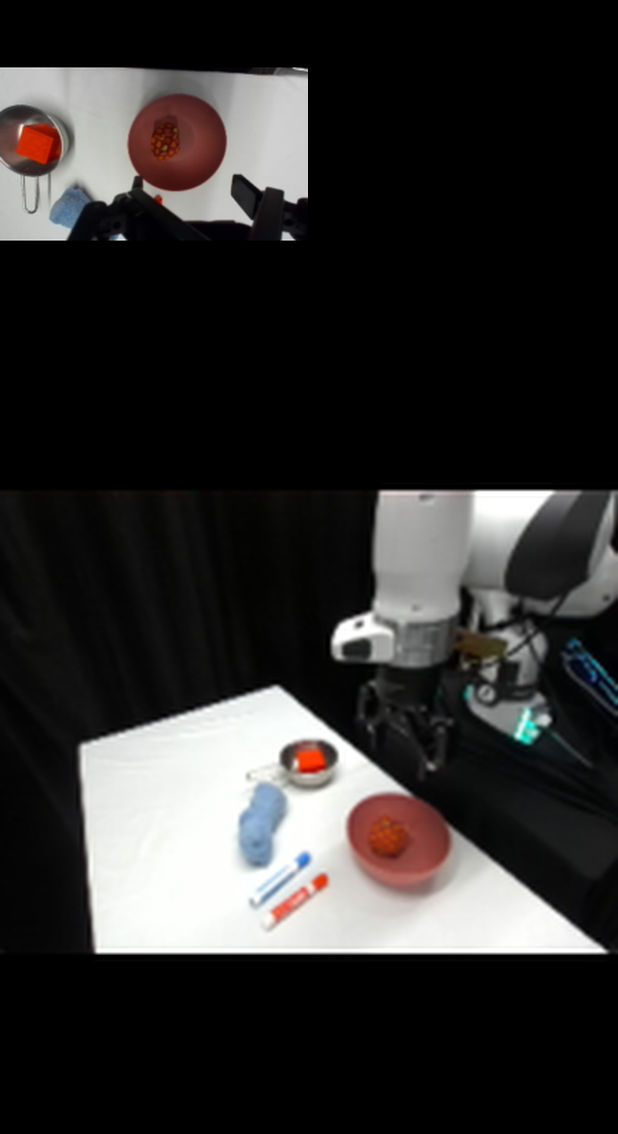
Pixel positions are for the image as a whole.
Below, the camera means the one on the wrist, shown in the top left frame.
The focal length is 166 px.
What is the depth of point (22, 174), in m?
0.32
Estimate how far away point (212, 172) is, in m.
0.31
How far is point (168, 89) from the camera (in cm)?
32.9
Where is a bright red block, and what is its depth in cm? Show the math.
Position in the image: (36, 143)
Opposite edges: (35, 161), (46, 126)
Size in the image = √((46 − 35)² + (161 − 126)²) = 37 px
Real size ≈ 7.1 cm
Distance = focal length × real size ÷ size in the image = 166 × 7.1 ÷ 37 = 31.9 cm
